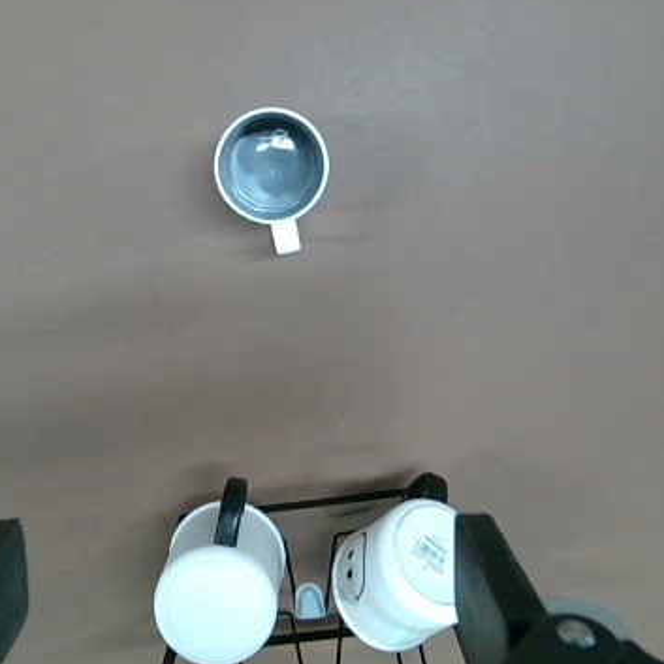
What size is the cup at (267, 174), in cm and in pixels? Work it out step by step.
Actual size ~ 8.6 cm
Endpoints: (249, 218), (293, 113)
Size in pixels = sqrt((293 - 249)**2 + (218 - 113)**2) = 114 px
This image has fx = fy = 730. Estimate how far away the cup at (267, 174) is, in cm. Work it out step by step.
Distance from the camera = focal length * actual size / size in pixels = 730 * 8.6 / 114 = 55.1 cm
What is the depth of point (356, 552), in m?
0.55
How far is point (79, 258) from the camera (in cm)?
61.6
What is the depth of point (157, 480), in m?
0.64
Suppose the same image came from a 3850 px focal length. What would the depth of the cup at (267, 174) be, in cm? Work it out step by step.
Distance from the camera = focal length * actual size / size in pixels = 3850 * 8.6 / 114 = 290.4 cm
